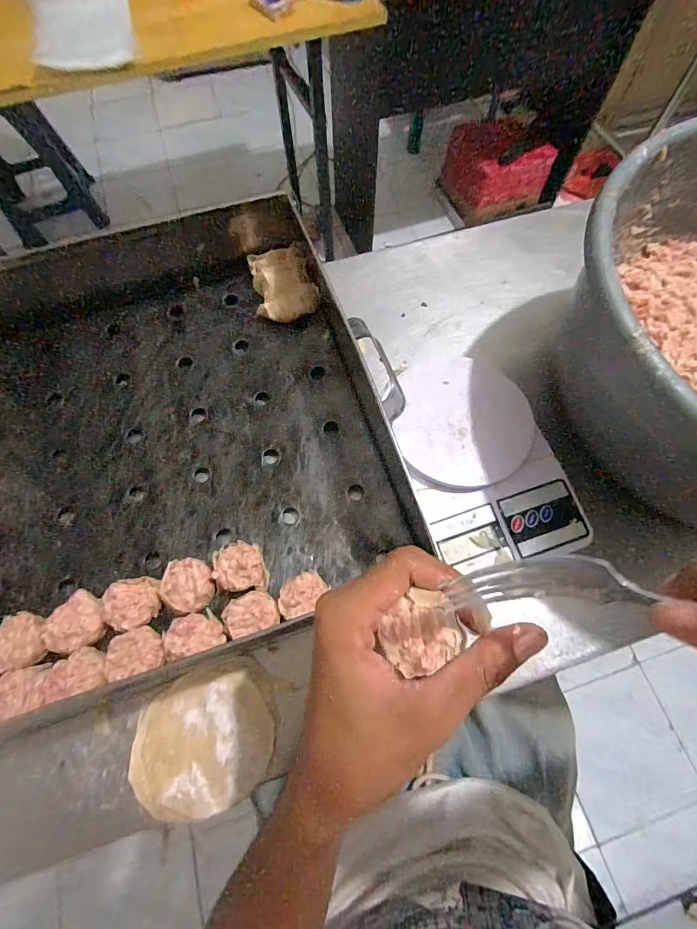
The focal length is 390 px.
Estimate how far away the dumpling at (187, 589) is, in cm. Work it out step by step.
Opposite edges: (186, 557), (186, 614)
Real size ≈ 4.7 cm
Apparent size = 614 − 557 = 57 px
Depth = focal length × real size ÷ apparent size = 390 × 4.7 ÷ 57 = 32.2 cm
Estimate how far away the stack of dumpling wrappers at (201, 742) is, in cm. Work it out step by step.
Opposite edges: (201, 670), (201, 822)
Real size ≈ 11.6 cm
Apparent size = 822 − 670 = 152 px
Depth = focal length × real size ÷ apparent size = 390 × 11.6 ÷ 152 = 29.8 cm
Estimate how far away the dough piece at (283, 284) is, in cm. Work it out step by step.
Opposite edges: (275, 249), (293, 322)
Real size ≈ 8.3 cm
Apparent size = √((293 − 275)² + (322 − 249)²) = 75 px
Depth = focal length × real size ÷ apparent size = 390 × 8.3 ÷ 75 = 43.2 cm
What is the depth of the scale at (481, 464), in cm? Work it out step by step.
Opposite edges: (444, 358), (522, 558)
Real size ≈ 20.2 cm
Apparent size = √((522 − 444)² + (558 − 358)²) = 215 px
Depth = focal length × real size ÷ apparent size = 390 × 20.2 ÷ 215 = 36.6 cm
